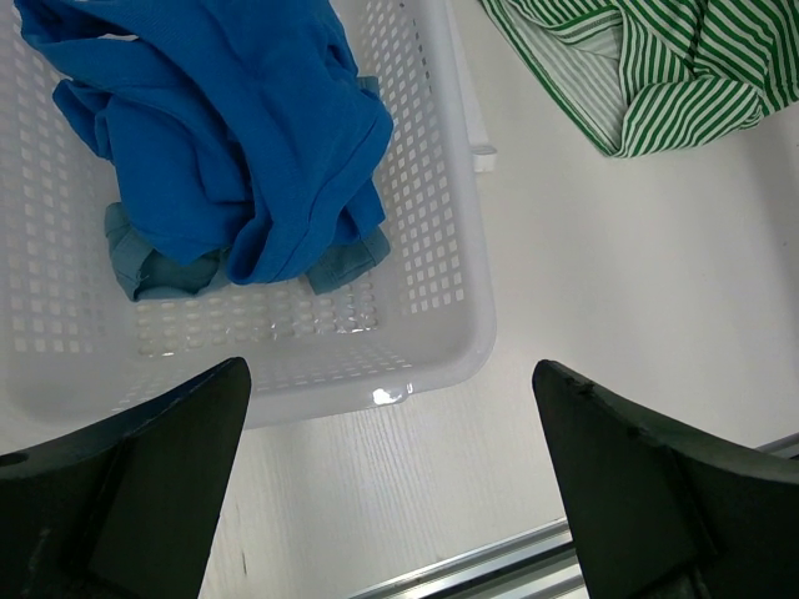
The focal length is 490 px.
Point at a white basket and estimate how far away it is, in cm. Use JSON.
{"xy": [84, 352], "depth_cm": 28.9}
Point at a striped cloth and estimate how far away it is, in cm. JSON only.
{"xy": [653, 75], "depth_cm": 47.1}
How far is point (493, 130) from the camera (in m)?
0.430
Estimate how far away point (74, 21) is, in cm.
26.1
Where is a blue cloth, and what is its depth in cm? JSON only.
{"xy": [242, 136], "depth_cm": 26.5}
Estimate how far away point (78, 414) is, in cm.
23.8
